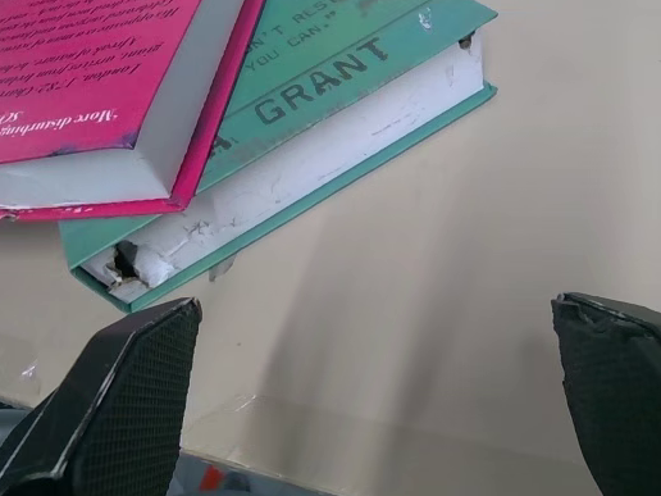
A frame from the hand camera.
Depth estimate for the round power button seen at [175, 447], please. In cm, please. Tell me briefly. I can't spot any round power button.
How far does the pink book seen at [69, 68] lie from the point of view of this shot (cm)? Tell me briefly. Depth: 17.3 cm.
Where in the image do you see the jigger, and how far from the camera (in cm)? I don't see any jigger in this image.
